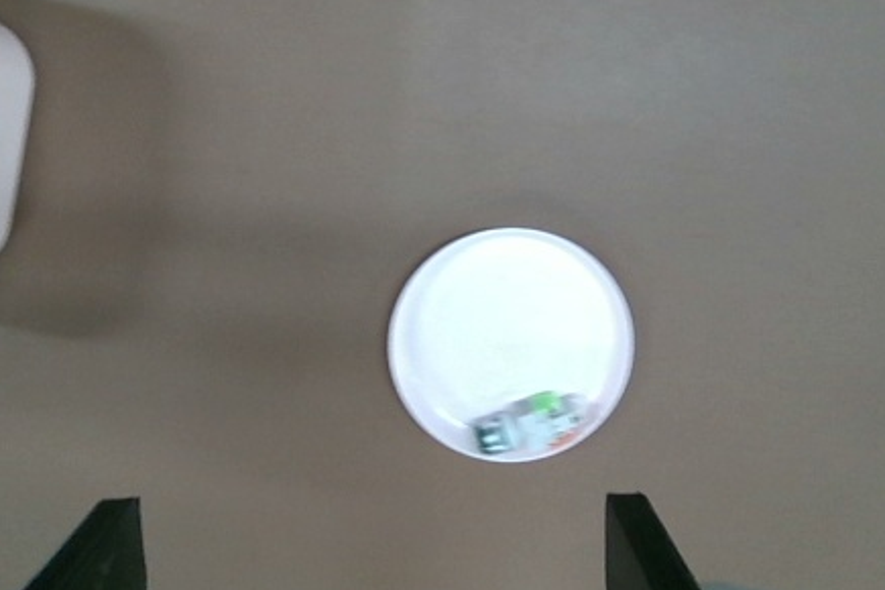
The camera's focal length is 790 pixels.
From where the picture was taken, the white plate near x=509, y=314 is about 614 millimetres away.
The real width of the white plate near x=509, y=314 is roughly 188 millimetres.
